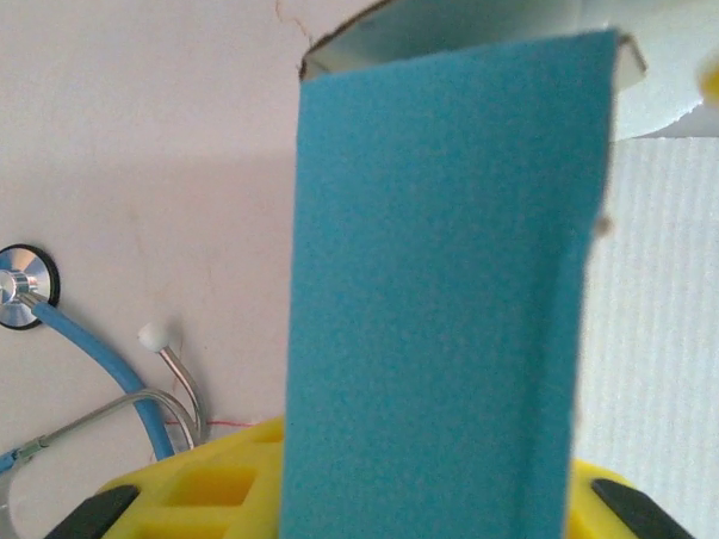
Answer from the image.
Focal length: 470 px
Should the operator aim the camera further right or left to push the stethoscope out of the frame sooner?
right
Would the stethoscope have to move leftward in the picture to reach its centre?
no
